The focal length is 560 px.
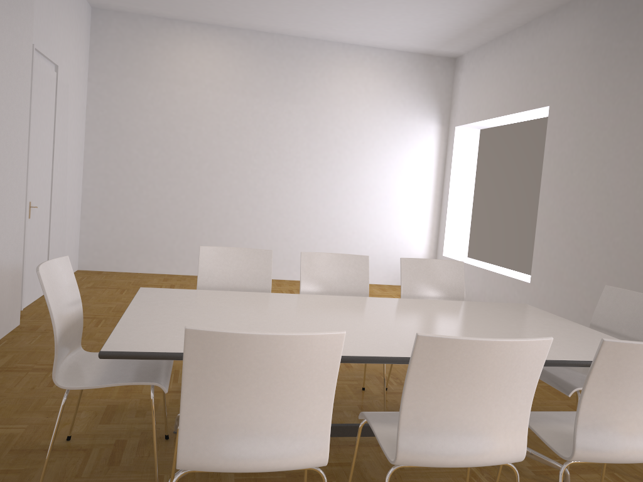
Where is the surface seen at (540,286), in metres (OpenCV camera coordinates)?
(2.33, 0.61, 5.93)

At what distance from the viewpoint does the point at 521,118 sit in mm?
7025

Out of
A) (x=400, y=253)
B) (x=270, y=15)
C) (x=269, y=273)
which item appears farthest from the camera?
(x=400, y=253)

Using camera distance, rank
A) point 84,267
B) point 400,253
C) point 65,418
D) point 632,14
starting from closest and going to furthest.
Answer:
1. point 65,418
2. point 632,14
3. point 84,267
4. point 400,253

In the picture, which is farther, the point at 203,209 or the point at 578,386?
the point at 203,209

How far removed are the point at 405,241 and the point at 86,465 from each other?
6458 mm

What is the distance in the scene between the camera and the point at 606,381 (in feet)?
6.30

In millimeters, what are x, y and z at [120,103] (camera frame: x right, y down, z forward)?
(-2714, -1702, 7509)

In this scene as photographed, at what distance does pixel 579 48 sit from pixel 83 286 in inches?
236

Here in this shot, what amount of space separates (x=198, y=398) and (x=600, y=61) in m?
5.11

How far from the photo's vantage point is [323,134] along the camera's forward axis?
8102mm

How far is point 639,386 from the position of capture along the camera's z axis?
1.93 meters

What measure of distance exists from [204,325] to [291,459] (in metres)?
0.85

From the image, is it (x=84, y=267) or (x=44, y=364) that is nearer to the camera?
(x=44, y=364)

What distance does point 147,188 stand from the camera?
7675mm

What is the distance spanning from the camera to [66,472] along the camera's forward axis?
248cm

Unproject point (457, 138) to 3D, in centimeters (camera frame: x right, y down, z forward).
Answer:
(202, -135, 828)

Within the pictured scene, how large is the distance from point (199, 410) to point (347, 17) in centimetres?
612

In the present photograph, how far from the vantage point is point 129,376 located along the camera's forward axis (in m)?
2.38

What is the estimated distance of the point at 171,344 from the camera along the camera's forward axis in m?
2.09

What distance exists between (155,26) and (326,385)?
7001 mm

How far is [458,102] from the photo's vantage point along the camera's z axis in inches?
324
